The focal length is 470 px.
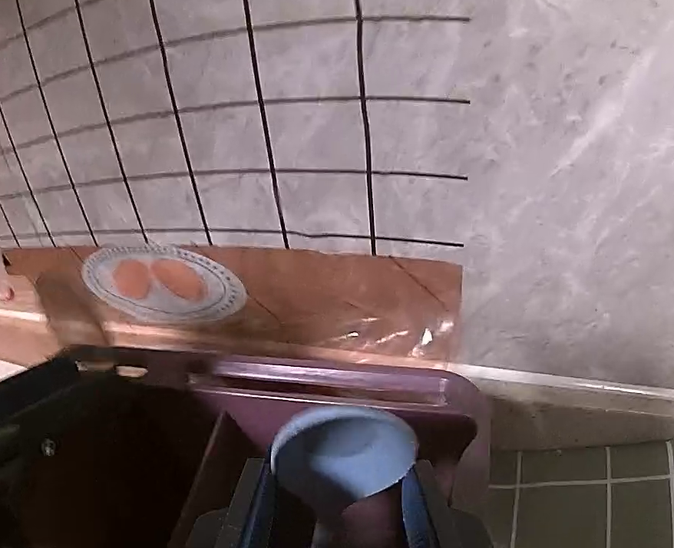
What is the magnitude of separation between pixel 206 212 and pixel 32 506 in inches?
5.91

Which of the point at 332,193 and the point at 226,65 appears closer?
the point at 226,65

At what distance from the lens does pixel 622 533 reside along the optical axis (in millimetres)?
172

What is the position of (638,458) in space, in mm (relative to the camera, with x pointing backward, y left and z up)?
(-196, -158, -89)

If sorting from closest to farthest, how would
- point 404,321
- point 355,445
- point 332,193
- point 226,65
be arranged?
point 355,445
point 226,65
point 332,193
point 404,321

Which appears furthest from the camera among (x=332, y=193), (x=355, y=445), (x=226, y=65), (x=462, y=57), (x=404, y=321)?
(x=404, y=321)

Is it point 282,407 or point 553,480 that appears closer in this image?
point 282,407

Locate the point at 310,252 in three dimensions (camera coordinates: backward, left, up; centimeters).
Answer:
(-21.4, 1.2, 1.0)

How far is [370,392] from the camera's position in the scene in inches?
6.38

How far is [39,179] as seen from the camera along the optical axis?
232 mm

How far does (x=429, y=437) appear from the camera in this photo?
0.152m

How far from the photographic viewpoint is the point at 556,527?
191 millimetres

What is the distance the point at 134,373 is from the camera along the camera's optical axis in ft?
0.591

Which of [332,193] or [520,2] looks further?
[332,193]

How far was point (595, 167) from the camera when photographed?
154mm

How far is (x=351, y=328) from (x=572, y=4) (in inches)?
6.92

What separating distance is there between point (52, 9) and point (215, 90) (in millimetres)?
98

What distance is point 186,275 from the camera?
9.66 inches

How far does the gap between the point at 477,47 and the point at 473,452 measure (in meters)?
0.133

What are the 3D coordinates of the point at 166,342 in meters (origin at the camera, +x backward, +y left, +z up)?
(-0.277, 0.105, -0.040)

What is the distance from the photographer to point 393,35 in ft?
0.490

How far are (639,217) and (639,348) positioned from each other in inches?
2.79

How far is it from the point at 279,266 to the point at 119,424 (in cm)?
10.3
